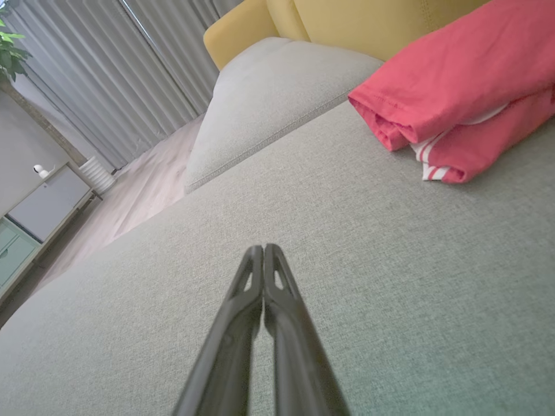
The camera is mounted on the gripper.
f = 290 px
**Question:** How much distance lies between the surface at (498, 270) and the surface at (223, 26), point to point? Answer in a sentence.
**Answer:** As the crow flies, the surface at (498, 270) to the surface at (223, 26) is 296 centimeters.

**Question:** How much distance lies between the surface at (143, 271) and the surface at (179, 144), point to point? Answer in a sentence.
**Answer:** As the crow flies, the surface at (143, 271) to the surface at (179, 144) is 283 centimeters.

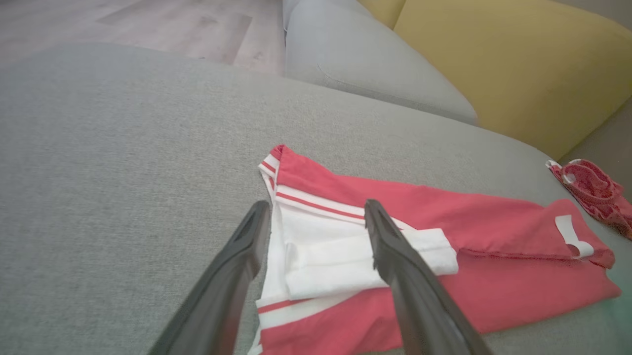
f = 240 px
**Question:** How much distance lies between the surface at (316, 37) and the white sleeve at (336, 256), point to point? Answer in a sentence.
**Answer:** As the crow flies, the surface at (316, 37) to the white sleeve at (336, 256) is 82 centimeters.

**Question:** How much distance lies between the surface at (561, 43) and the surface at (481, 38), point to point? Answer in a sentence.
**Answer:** As the crow flies, the surface at (561, 43) to the surface at (481, 38) is 29 centimeters.

